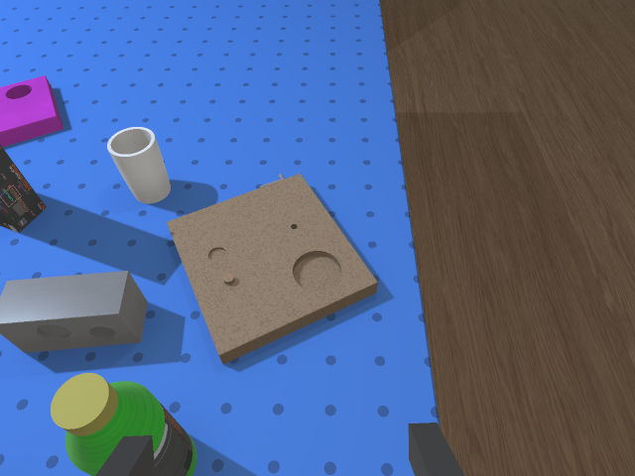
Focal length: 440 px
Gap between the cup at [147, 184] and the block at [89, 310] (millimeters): 135 mm
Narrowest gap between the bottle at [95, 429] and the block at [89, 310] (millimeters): 85 mm
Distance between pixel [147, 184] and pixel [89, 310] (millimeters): 179 mm
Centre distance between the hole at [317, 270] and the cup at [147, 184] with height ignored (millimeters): 244 mm
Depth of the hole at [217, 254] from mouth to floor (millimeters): 3 mm
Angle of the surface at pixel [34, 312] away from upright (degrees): 90 deg
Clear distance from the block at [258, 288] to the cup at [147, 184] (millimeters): 54 mm
